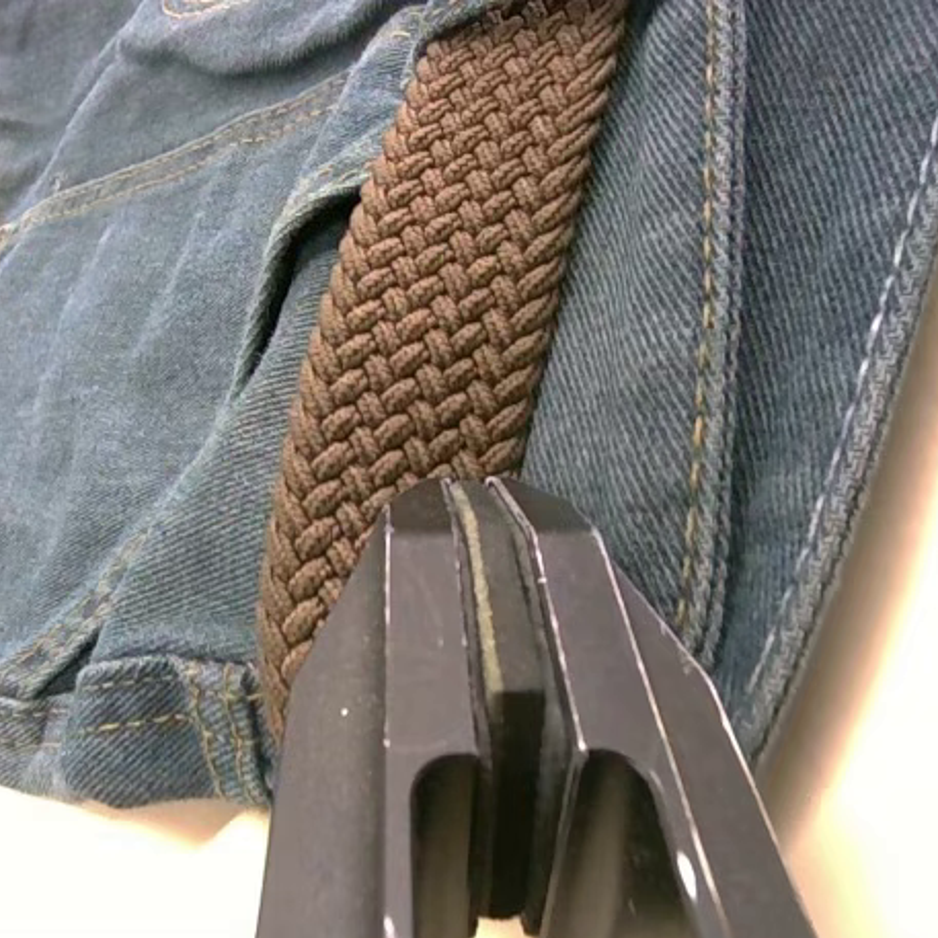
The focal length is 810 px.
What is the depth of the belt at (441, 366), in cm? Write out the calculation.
Real size ≈ 3.3 cm
Opposite edges: (311, 335), (536, 390)
Apparent size = sqrt((536 - 311)^2 + (390 - 335)^2) = 232 px
Distance from the camera = focal length * real size / apparent size = 810 * 3.3 / 232 = 11.5 cm
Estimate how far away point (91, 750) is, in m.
0.14
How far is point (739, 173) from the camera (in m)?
0.09
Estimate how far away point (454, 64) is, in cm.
12.4
